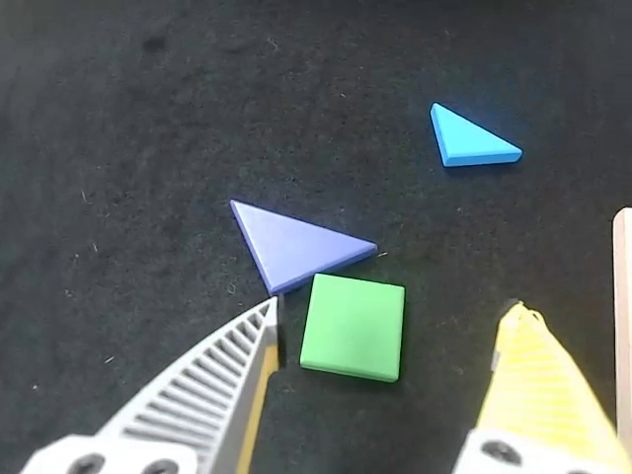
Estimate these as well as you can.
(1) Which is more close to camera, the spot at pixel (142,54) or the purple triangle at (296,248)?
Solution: the purple triangle at (296,248)
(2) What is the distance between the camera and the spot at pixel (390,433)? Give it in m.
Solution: 0.155 metres
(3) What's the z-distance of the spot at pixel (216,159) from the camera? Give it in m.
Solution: 0.212 metres
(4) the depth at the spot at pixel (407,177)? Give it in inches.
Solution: 8.1 inches
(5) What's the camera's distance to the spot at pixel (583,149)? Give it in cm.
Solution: 21.1 centimetres
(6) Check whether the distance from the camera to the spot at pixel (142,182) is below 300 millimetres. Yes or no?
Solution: yes
